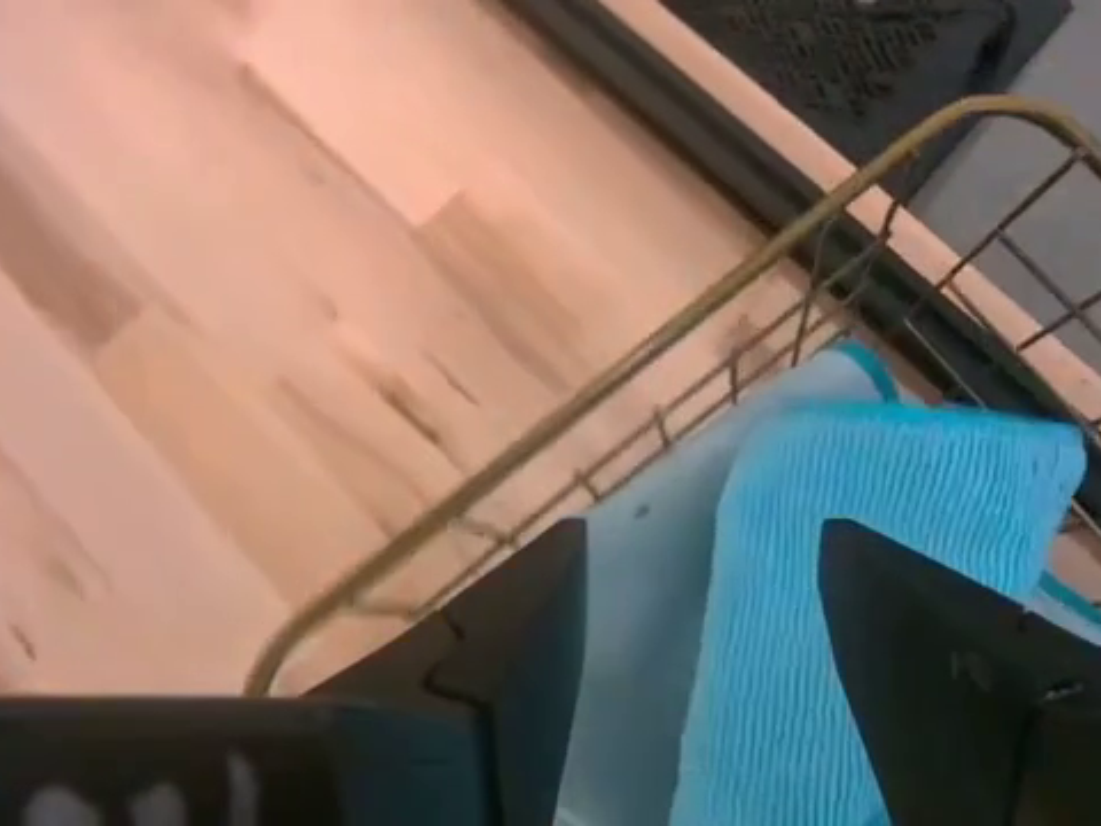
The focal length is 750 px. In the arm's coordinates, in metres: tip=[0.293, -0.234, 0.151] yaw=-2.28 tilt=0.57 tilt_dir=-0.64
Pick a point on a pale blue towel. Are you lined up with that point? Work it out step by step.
Pale blue towel: at (627, 602)
Where the gripper would land: (691, 557)
Gap right in the picture ≈ -0.016 m
Gap up in the picture ≈ -0.012 m
Picture right, in the arm's axes = (cos(yaw), sin(yaw)) = (cos(-2.28), sin(-2.28)) = (-0.651, -0.759)
Picture up, in the arm's axes = (-sin(yaw), cos(yaw)) = (0.759, -0.651)
Move = gap right × picture right + gap up × picture up = -0.016 × (-0.651, -0.759) + (-0.012) × (0.759, -0.651) = (0.001, 0.020) m
New position = tip + move = (0.293, -0.234) + (0.001, 0.020) = (0.294, -0.214) m
Distance to move = √(0.001² + 0.020²) = 0.02002 m
Lined up (within 0.02 m)? 0.02002 ≥ 0.02, so no
